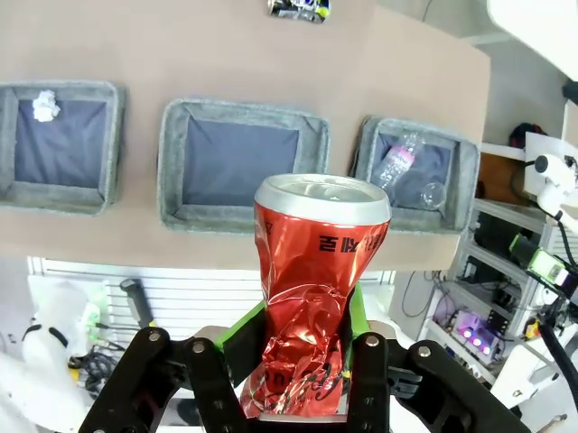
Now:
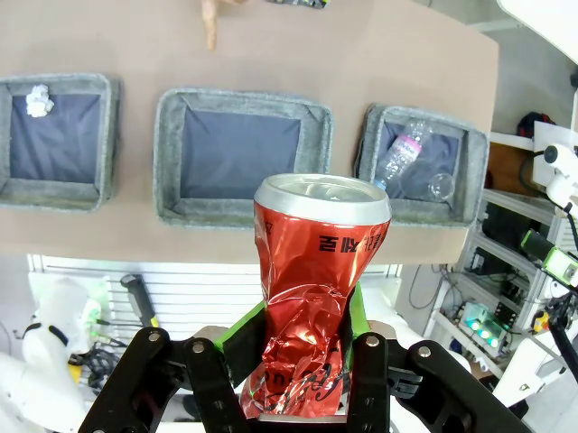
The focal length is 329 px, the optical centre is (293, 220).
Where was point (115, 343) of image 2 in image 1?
[113, 346]
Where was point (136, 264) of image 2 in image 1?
[136, 269]
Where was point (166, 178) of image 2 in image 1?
[169, 185]
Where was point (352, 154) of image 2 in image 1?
[348, 164]
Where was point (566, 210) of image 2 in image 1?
[557, 218]
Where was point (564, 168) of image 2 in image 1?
[554, 177]
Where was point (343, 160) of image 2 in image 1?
[339, 169]
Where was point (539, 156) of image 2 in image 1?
[530, 166]
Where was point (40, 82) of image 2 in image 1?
[47, 88]
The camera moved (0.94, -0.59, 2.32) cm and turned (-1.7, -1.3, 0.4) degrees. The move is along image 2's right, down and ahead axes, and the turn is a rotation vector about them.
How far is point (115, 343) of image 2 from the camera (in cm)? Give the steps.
Same point in image 1: (113, 346)
Lens distortion: too large to triangulate
Estimated depth ≈ 74.0 cm
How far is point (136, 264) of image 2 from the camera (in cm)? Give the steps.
Same point in image 1: (136, 269)
Lens distortion: too large to triangulate
Estimated depth ≈ 74.2 cm
